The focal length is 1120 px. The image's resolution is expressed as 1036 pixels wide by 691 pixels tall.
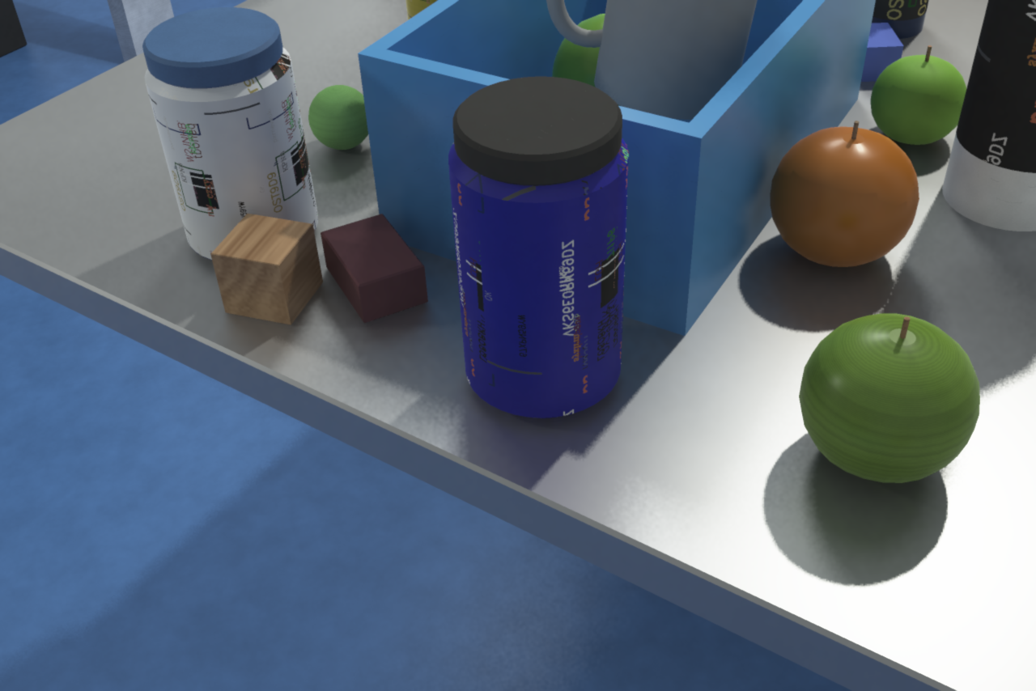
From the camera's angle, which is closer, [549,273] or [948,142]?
[549,273]

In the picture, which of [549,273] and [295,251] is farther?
[295,251]

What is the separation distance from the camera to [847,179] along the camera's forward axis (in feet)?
1.954

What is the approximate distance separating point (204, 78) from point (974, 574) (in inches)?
17.37

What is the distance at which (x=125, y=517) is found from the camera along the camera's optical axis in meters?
1.599

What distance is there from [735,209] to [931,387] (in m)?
0.177

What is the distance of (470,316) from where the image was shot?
0.532 m

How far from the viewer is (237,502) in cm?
161.3

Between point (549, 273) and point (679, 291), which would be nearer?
point (549, 273)

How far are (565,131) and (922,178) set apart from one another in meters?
0.339

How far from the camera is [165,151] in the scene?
629mm

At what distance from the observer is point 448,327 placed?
0.615 meters

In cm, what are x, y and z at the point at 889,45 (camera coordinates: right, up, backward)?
(26.6, 21.4, -80.2)

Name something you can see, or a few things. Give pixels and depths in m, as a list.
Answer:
- ball (338,117): 0.736 m
- block (268,268): 0.597 m

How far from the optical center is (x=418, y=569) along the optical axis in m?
1.511

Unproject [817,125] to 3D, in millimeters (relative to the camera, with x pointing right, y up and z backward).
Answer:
(192, 141, -718)

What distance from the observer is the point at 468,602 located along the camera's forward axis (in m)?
1.466

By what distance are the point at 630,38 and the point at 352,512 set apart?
1.091 m
